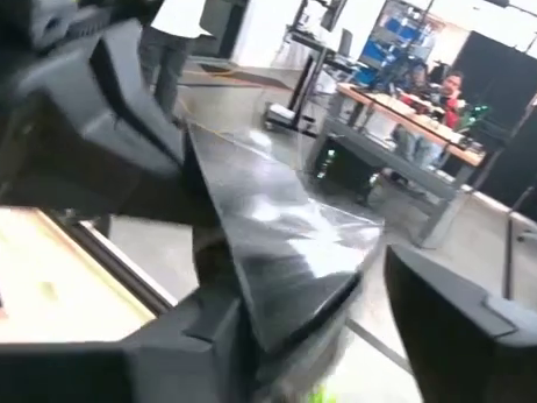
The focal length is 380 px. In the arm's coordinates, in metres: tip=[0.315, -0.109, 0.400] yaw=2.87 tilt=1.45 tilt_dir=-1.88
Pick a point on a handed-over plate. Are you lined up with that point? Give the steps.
Handed-over plate: pixel (284, 235)
Where the gripper would land if lowered straight down: (333, 257)
Error right in the picture ≈ -0.015 m
Error up in the picture ≈ 0.003 m
Picture right, in the arm's axes = (cos(yaw), sin(yaw)) = (cos(2.87), sin(2.87)) = (-0.963, 0.268)
Picture up, in the arm's axes = (-sin(yaw), cos(yaw)) = (-0.268, -0.963)
Move = error right × picture right + error up × picture up = -0.015 × (-0.963, 0.268) + 0.003 × (-0.268, -0.963) = (0.014, -0.007) m
Goal = tip + move = (0.315, -0.109) + (0.014, -0.007) = (0.329, -0.116) m
Length of the move = √(0.014² + (-0.007)²) = 0.016 m
Lined up (within 0.02 m)? 0.016 < 0.02, so yes
